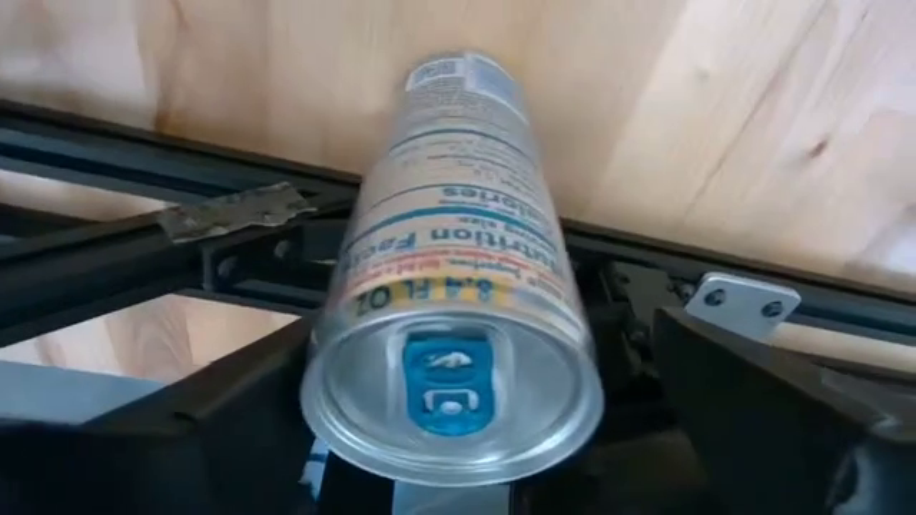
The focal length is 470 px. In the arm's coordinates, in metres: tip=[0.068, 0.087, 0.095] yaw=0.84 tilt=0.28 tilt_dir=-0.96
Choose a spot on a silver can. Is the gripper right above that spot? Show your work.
Silver can: pixel (452, 398)
Going straight down, the gripper lands at: (499, 332)
Error right in the image ~ -0.009 m
Error up in the image ~ 0.010 m (measured in the arm's xy plane; from this camera angle, the point appears below the landing spot)
Image right, in the arm's axes = (cos(yaw), sin(yaw)) = (cos(0.84), sin(0.84)) = (0.667, 0.745)
Image up, in the arm's axes = (-sin(yaw), cos(yaw)) = (-0.745, 0.667)
Move = error right * image right + error up * image up = -0.009 * (0.667, 0.745) + 0.010 * (-0.745, 0.667) = (-0.013, 0.000) m
Target = tip + move = (0.068, 0.087) + (-0.013, 0.000) = (0.055, 0.087) m
Distance to move = sqrt((-0.013)**2 + 0.000**2) = 0.013 m
Lined up (within 0.02 m)? 0.013 < 0.02, so yes
